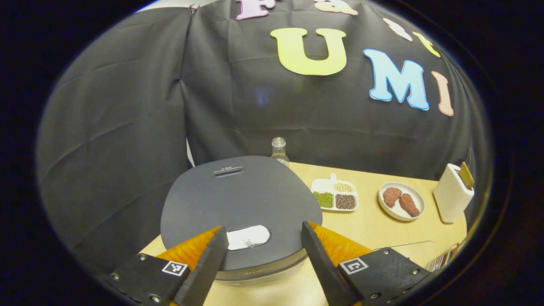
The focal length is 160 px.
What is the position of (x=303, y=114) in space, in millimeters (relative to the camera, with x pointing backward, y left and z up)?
(-625, -133, 187)

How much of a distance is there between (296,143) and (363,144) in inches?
12.12

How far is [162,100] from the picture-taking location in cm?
58.2

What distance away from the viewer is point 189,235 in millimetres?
140

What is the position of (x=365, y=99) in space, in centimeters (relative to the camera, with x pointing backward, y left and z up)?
(-52.3, -39.4, 26.2)

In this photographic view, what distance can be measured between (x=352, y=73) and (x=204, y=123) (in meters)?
0.775

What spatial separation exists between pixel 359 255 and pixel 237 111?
2.389 feet

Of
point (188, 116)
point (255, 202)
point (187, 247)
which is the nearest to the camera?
point (187, 247)

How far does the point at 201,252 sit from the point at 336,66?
0.734 meters

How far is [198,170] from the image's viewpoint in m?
0.282

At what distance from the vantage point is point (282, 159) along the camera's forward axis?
0.484m

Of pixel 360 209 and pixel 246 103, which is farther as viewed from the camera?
pixel 246 103

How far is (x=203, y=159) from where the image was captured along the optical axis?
856 mm

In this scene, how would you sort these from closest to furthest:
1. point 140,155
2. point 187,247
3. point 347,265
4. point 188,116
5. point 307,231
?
point 347,265, point 187,247, point 307,231, point 140,155, point 188,116

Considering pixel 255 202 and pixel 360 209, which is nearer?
pixel 255 202

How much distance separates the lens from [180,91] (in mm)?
670

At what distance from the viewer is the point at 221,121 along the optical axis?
2.402ft

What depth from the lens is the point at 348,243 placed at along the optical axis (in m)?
0.091

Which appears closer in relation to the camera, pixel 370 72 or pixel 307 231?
pixel 307 231

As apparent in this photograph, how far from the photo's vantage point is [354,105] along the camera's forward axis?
0.549 m

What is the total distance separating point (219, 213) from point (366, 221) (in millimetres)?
419

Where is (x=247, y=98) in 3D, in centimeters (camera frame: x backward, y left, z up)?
(-65.3, 11.1, 28.6)

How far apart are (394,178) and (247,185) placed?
27.12 inches
